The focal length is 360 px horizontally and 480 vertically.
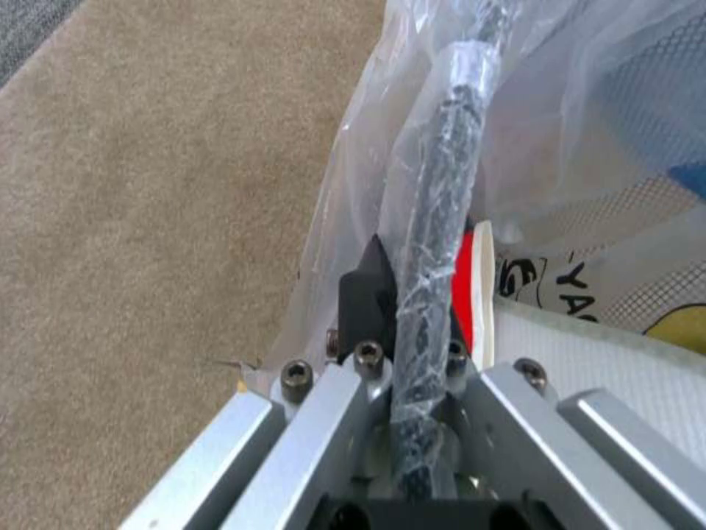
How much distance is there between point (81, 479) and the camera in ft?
1.051

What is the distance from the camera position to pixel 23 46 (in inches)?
16.74

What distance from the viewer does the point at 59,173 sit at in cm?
38.0

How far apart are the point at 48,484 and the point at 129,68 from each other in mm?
334

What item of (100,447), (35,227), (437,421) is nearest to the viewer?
(437,421)

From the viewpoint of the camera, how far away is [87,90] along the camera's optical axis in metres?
0.403

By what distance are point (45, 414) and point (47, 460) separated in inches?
1.22

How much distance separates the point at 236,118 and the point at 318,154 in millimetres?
101

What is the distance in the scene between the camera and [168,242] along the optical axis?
1.259ft

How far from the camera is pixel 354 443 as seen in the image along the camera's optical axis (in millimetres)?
89

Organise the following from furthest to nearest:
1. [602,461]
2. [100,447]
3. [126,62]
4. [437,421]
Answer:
1. [126,62]
2. [100,447]
3. [437,421]
4. [602,461]

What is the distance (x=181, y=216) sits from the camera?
39.2 cm

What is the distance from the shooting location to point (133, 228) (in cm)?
38.0

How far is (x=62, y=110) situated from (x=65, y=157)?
0.044 m

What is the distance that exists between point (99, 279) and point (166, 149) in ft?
0.410

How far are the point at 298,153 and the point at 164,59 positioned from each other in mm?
179

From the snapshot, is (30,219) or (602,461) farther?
(30,219)

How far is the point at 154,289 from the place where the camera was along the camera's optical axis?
1.219 ft

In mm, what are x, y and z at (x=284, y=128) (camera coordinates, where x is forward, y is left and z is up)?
(440, 82, 125)

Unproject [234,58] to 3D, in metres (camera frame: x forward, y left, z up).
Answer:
(0.444, 0.147, 0.191)

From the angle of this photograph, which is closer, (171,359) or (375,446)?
(375,446)

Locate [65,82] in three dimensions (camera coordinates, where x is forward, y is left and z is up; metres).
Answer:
(0.403, 0.324, 0.155)
